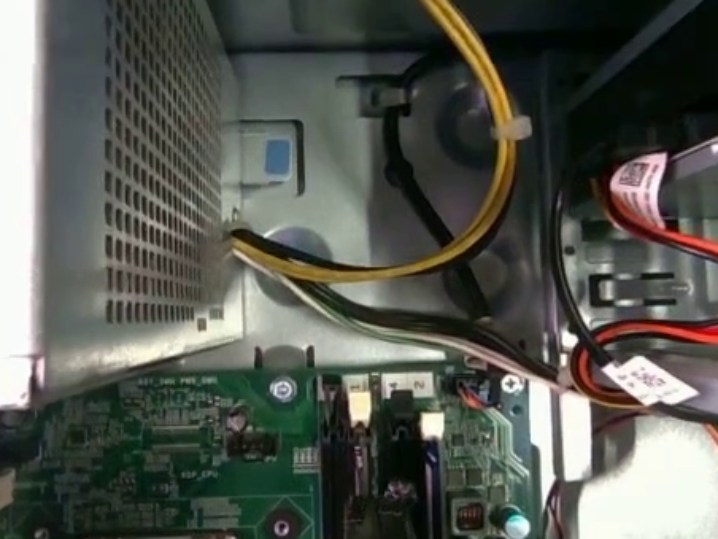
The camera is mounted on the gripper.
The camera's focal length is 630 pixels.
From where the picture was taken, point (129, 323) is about 8.8 cm away.
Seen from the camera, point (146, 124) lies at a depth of 10.1 cm.
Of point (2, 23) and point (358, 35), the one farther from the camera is point (358, 35).
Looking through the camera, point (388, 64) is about 22.0 cm away.
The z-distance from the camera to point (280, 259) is 18.2 cm.
